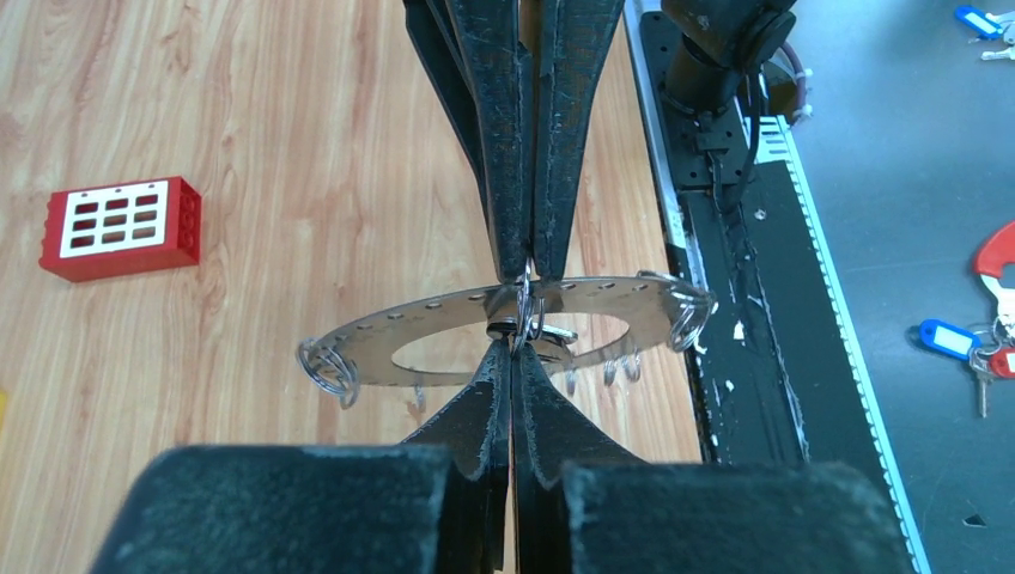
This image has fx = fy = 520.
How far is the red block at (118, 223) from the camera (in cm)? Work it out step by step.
Physical size ~ 6.9 cm
Edge pixels: (114, 185), (125, 274)
Apparent size = sqrt((125 - 114)**2 + (274 - 185)**2) = 90 px
Depth = focal length * physical size / apparent size = 520 * 6.9 / 90 = 39.9 cm
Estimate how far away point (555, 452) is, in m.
0.075
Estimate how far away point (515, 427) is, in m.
0.088
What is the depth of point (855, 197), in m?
0.447
